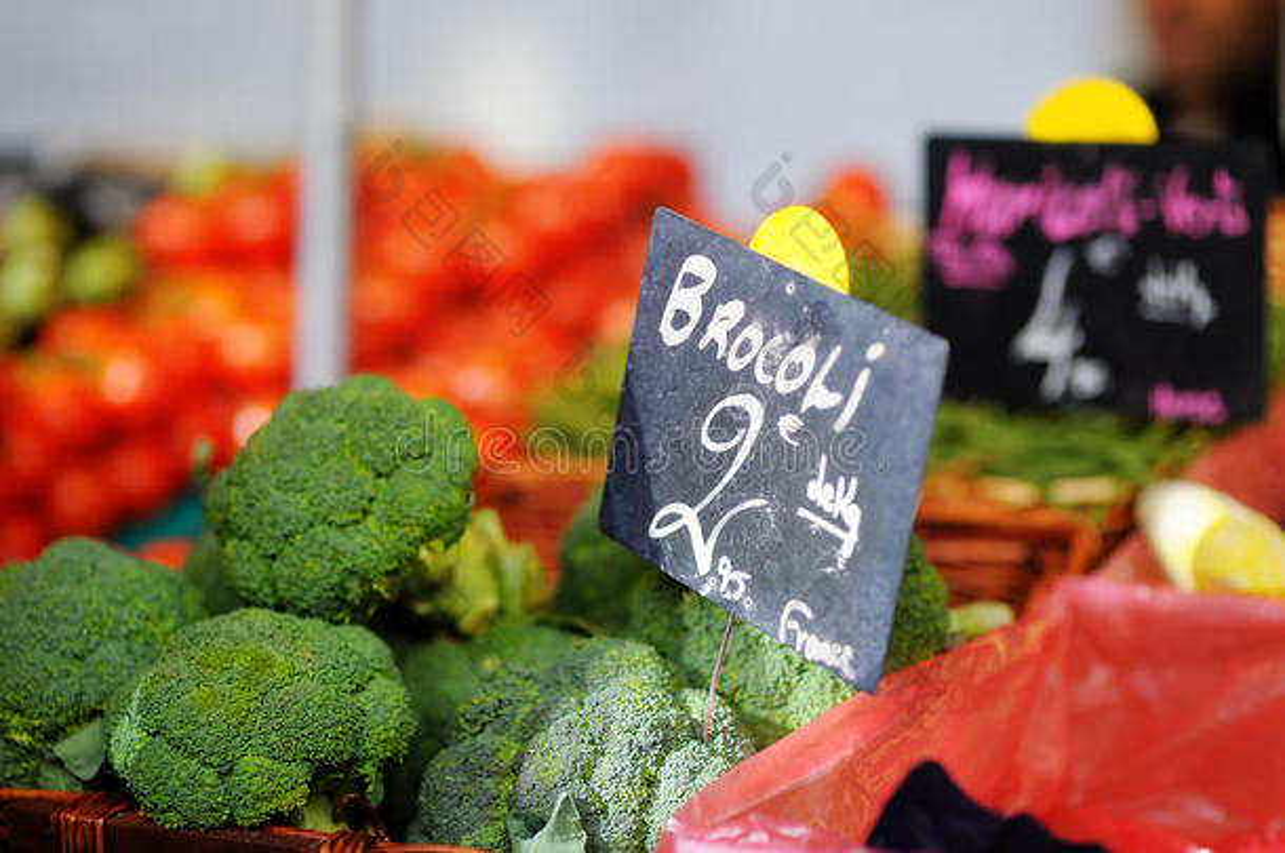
- true width of the black chalkboard price sign near x=774, y=443 (centimeters): 20.4
